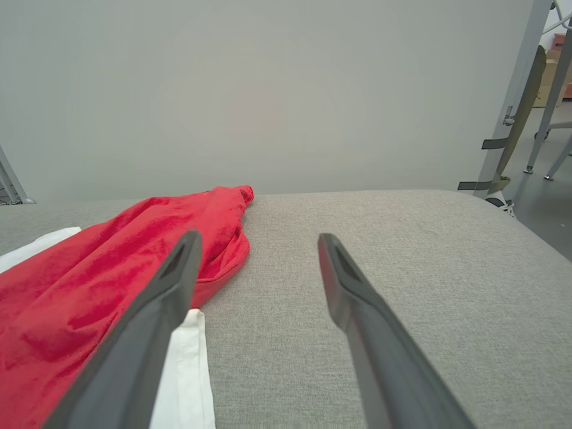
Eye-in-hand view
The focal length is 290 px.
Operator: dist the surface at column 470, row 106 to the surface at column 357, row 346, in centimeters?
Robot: ~66.0 centimeters.
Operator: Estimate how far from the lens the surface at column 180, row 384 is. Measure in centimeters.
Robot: ~20.7 centimeters.
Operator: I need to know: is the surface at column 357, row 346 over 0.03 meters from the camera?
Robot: Yes.
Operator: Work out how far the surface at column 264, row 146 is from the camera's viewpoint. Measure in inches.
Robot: ~25.5 inches.
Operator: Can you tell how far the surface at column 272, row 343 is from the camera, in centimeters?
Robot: ~24.3 centimeters.
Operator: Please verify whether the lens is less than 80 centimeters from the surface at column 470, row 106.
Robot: Yes.
